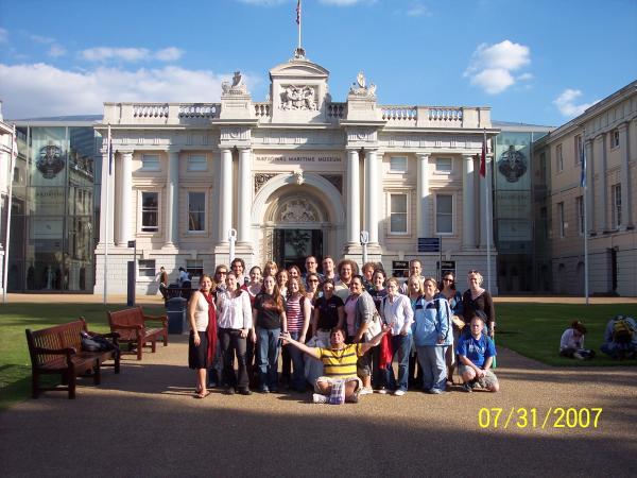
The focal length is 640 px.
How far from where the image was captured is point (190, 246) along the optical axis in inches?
1490

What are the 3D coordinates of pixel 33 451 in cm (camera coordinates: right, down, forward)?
(-288, 215, 644)

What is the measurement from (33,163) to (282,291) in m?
41.5

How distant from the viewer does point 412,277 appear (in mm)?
10352

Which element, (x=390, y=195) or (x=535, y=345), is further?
(x=390, y=195)

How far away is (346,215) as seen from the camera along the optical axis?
37281 millimetres

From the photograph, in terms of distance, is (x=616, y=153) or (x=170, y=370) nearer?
(x=170, y=370)

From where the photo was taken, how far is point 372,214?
36656 millimetres

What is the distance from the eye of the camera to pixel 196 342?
9188 mm

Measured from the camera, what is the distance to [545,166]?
46188 mm

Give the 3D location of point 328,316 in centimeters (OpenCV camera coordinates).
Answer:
(15, 116, 962)

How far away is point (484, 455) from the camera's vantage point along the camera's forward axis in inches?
249

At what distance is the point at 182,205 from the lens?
38156 mm

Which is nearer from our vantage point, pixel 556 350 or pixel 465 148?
pixel 556 350

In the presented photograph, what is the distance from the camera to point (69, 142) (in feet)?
153

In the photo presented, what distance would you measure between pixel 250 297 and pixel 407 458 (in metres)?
4.37

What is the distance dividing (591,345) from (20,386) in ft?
38.1

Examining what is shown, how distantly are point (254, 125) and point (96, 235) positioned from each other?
17.2 metres

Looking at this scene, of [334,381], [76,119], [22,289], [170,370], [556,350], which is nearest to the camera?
[334,381]

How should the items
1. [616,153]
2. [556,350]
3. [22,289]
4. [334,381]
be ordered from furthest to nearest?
[22,289] → [616,153] → [556,350] → [334,381]

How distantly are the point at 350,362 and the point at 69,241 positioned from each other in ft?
134

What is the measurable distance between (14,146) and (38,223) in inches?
561

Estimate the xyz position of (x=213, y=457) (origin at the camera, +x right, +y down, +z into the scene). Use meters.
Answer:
(-1.03, 2.15, 6.27)
